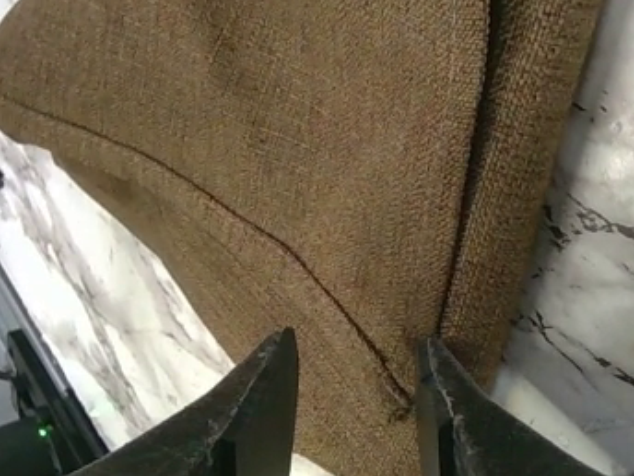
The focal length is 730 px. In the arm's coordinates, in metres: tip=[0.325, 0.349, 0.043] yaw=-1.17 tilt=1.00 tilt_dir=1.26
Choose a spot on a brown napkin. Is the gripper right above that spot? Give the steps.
Brown napkin: pixel (295, 47)
Spot straight below the gripper: (405, 336)
Gap right in the image ≈ -0.036 m
Gap up in the image ≈ 0.061 m
Image right, in the arm's axes = (cos(yaw), sin(yaw)) = (cos(-1.17), sin(-1.17)) = (0.390, -0.921)
Image up, in the arm's axes = (-sin(yaw), cos(yaw)) = (0.921, 0.390)
Move = gap right · image right + gap up · image up = -0.036 · (0.390, -0.921) + 0.061 · (0.921, 0.390) = (0.042, 0.057) m
Goal = tip + move = (0.325, 0.349) + (0.042, 0.057) = (0.367, 0.406) m
Distance to move = √(0.042² + 0.057²) = 0.071 m
Lined up (within 0.02 m)? 0.071 ≥ 0.02, so no
